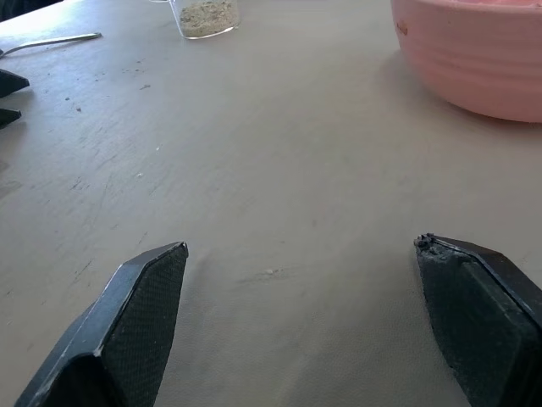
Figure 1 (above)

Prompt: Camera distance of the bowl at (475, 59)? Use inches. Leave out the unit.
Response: 5.0

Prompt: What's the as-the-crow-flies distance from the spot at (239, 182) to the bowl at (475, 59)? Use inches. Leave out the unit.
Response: 4.2

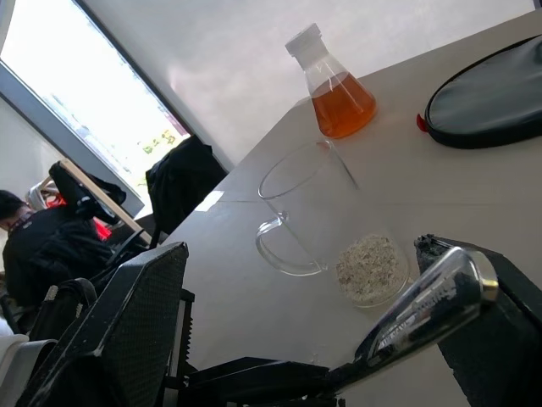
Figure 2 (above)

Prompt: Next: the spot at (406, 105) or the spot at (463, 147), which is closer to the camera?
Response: spot at (463, 147)

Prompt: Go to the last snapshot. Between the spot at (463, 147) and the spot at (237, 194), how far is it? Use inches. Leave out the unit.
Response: 16.5

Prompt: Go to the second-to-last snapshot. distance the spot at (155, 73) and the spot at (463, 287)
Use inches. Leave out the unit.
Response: 10.8

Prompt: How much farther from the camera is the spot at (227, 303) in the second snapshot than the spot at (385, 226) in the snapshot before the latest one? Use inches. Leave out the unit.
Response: 11.0

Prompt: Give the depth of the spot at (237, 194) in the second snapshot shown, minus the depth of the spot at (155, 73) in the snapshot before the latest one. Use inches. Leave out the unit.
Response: 15.4

